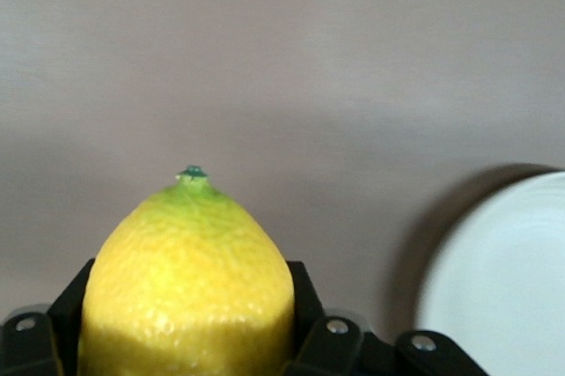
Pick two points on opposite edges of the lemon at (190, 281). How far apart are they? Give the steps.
Real size ≈ 5.9 cm
Edge pixels: (88, 281), (291, 281)
Size in pixels = 291 − 88 = 203 px
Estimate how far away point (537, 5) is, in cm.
29.5
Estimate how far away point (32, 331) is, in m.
0.108
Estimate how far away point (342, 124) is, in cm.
28.8
